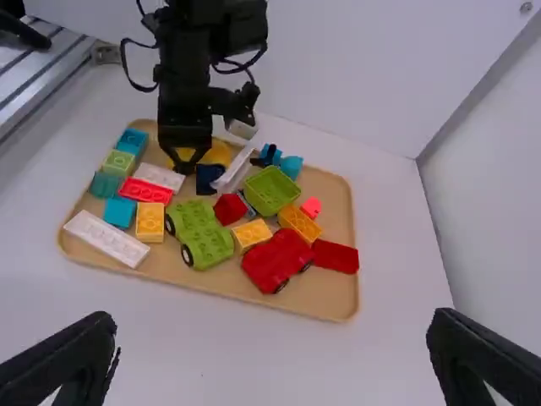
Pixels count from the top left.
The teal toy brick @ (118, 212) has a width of 4 centimetres.
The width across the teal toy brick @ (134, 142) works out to 4 centimetres.
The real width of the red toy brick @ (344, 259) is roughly 4 centimetres.
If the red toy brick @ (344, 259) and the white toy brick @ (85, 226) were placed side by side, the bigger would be the white toy brick.
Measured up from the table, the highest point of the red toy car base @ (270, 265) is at 3 centimetres.
